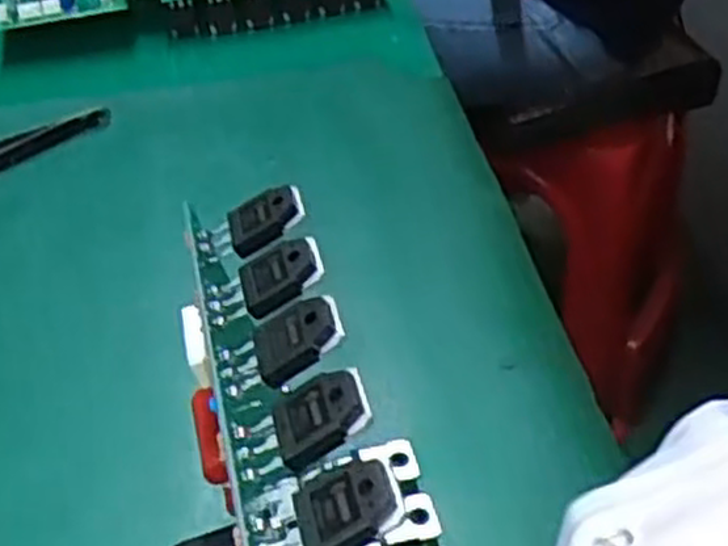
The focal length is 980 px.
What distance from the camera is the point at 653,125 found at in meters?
0.986

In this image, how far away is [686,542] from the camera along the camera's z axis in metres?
0.237

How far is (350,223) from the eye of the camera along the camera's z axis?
446 millimetres

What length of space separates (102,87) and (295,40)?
116mm

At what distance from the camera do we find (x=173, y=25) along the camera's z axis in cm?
57.1

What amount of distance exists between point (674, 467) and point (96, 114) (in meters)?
0.352

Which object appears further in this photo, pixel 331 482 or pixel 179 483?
pixel 179 483

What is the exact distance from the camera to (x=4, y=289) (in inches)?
16.29

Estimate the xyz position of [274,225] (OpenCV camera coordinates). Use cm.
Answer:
(-2.2, -1.2, 24.1)

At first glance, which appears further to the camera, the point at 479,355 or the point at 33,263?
the point at 33,263

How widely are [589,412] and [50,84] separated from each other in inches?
13.77

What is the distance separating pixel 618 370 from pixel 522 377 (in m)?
0.864

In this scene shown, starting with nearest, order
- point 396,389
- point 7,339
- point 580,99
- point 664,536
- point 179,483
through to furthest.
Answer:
point 664,536
point 179,483
point 396,389
point 7,339
point 580,99

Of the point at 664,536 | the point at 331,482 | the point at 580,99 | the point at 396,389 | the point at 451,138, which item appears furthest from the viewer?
the point at 580,99

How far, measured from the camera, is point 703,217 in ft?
4.306

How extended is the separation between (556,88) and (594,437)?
2.114 feet

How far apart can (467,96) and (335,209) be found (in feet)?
1.648

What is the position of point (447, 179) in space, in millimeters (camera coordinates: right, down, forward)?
(40, -45, 463)

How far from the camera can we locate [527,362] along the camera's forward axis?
0.370 meters

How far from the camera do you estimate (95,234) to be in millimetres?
437

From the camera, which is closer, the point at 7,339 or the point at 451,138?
the point at 7,339

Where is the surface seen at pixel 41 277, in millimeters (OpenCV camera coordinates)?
(-137, 2, 416)

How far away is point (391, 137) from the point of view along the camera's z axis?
490mm
